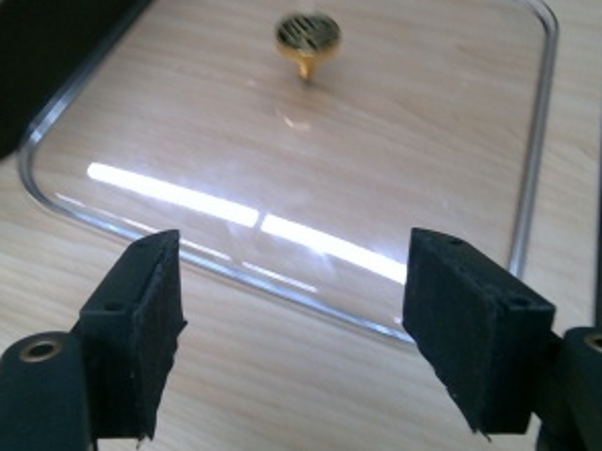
Input: Need depth of pixel (x=438, y=417) from the camera. Report lengths in cm.
Output: Approximately 17.2 cm.
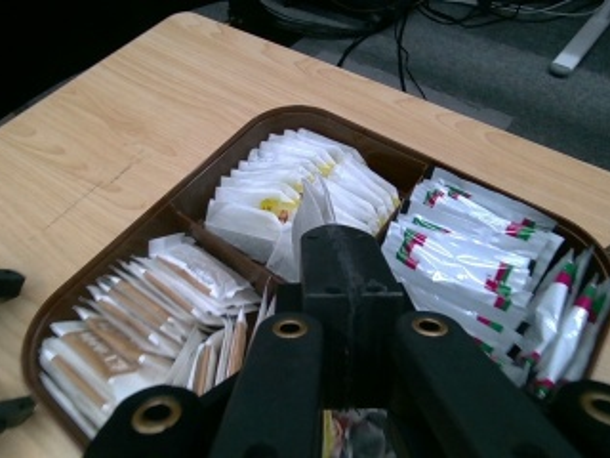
Input: Need depth of pixel (x=2, y=289) from the camera. Report lengths in cm.
Output: Approximately 29.2 cm.
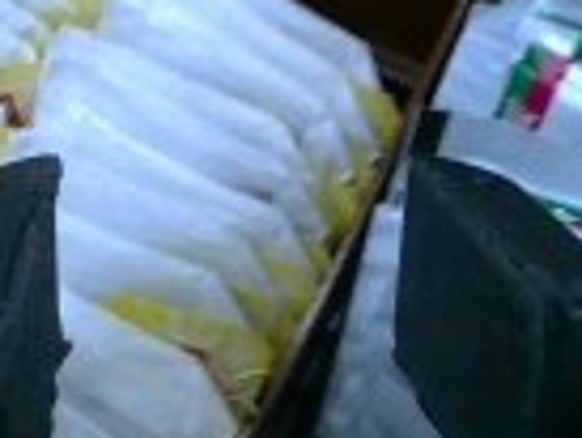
Input: Need depth of pixel (x=477, y=184) from the camera. Report lengths in cm.
Output: Approximately 9.7 cm.
